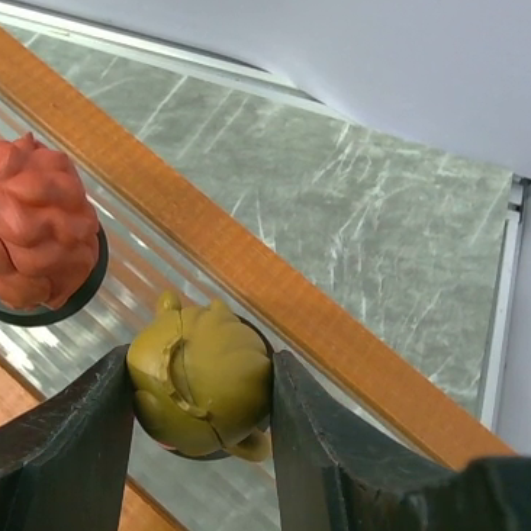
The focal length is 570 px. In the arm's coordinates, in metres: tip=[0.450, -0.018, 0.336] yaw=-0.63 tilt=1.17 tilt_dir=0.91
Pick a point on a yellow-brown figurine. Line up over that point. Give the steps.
Yellow-brown figurine: at (199, 364)
Going straight down, the gripper lands at: (201, 361)
Offset right in the picture: about -0.001 m
Offset up in the picture: about -0.006 m
Picture right, in the arm's axes = (cos(yaw), sin(yaw)) = (cos(-0.63), sin(-0.63)) = (0.808, -0.589)
Picture up, in the arm's axes = (-sin(yaw), cos(yaw)) = (0.589, 0.808)
Move = offset right * picture right + offset up * picture up = -0.001 * (0.808, -0.589) + (-0.006) * (0.589, 0.808) = (-0.004, -0.004) m
Goal = tip + move = (0.450, -0.018) + (-0.004, -0.004) = (0.446, -0.022) m
Length of the move = sqrt((-0.004)^2 + (-0.004)^2) = 0.006 m
Lined up before the move (within 0.02 m)? 0.006 < 0.02, so yes
